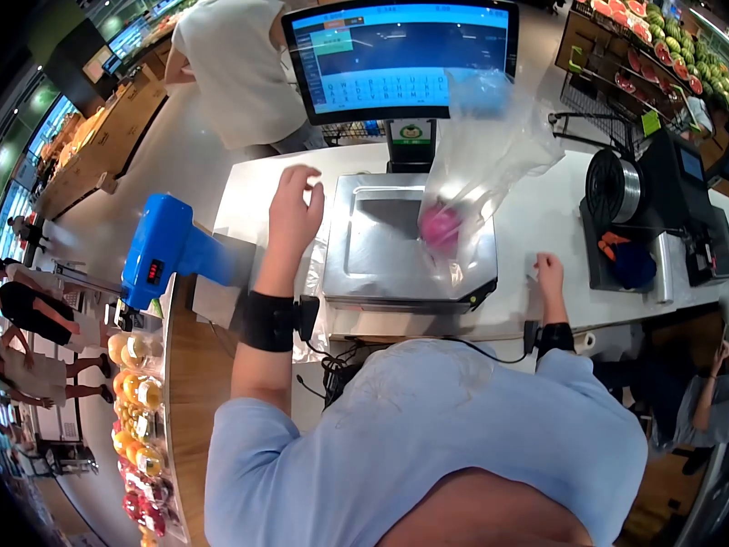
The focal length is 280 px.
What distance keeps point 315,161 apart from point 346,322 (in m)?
0.54

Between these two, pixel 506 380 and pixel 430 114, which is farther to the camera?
pixel 430 114

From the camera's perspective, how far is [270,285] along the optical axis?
371mm

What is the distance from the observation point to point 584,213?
637 mm

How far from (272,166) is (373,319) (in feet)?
2.13

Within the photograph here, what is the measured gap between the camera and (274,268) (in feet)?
1.21

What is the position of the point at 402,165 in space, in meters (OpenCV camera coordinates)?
(0.104, -0.302, 0.740)

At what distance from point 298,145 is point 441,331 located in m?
0.97

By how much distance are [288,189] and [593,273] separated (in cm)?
76.4

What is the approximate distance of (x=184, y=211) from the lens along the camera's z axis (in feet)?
1.66

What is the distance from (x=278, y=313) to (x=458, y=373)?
252 millimetres

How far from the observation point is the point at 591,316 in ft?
1.94

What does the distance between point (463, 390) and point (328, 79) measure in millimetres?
517

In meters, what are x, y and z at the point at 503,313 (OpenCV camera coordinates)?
(0.341, 0.100, 0.628)

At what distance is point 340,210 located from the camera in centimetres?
63.8

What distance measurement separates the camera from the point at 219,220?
2.898 ft

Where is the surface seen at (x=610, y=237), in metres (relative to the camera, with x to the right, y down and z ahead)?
(0.657, -0.092, 0.534)

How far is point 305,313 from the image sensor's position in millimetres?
422

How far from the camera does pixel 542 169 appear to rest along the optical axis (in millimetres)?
299
